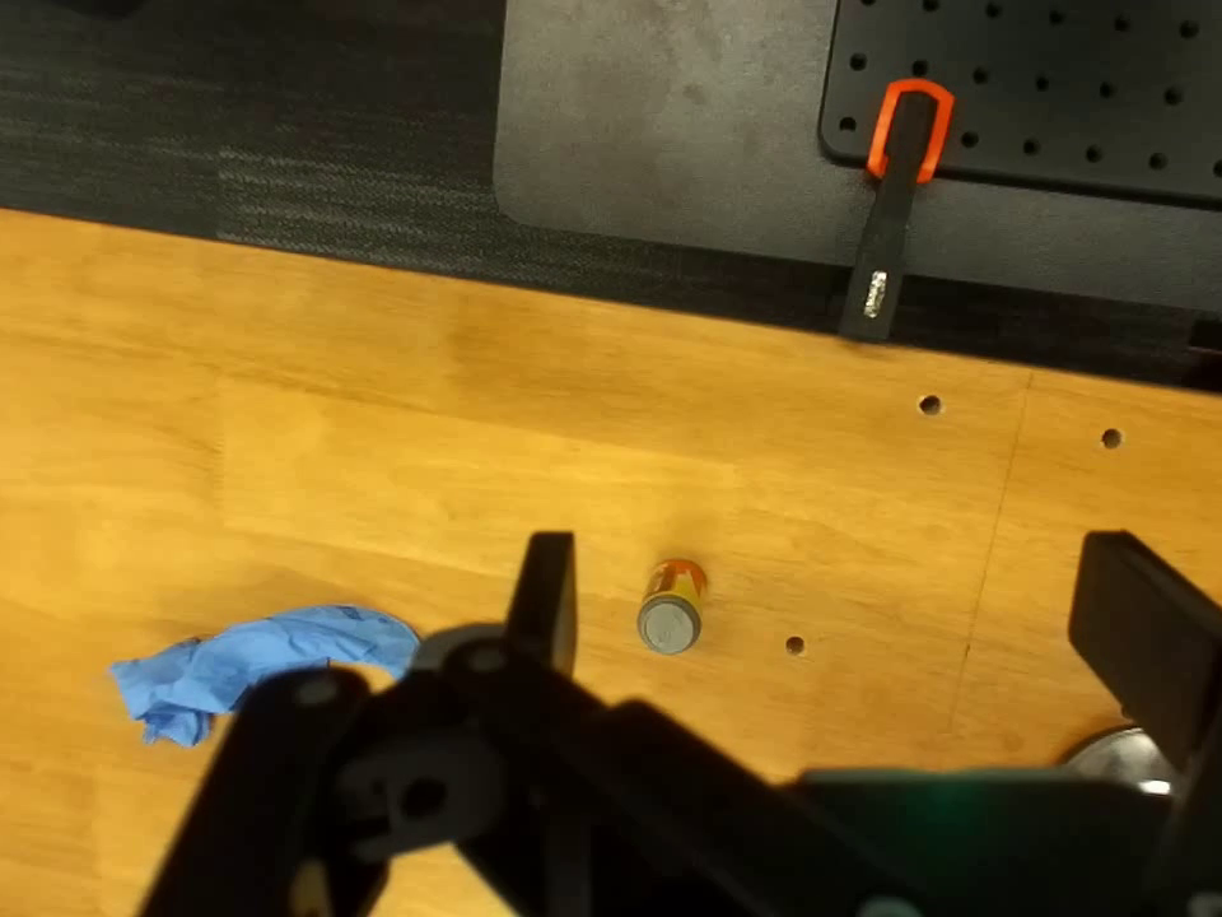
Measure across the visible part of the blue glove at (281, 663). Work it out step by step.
True size ~ 14.6 cm
Edges: (129, 712), (403, 624)
Size in the image = sqrt((403 - 129)**2 + (712 - 624)**2) = 288 px
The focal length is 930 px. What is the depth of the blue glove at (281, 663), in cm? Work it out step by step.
Depth = focal length * true size / size in the image = 930 * 14.6 / 288 = 47.1 cm
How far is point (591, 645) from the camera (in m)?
0.482
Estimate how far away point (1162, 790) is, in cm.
43.7
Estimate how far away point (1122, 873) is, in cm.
8.3
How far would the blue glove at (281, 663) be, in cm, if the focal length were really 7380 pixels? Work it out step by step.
Depth = focal length * true size / size in the image = 7380 * 14.6 / 288 = 374.1 cm
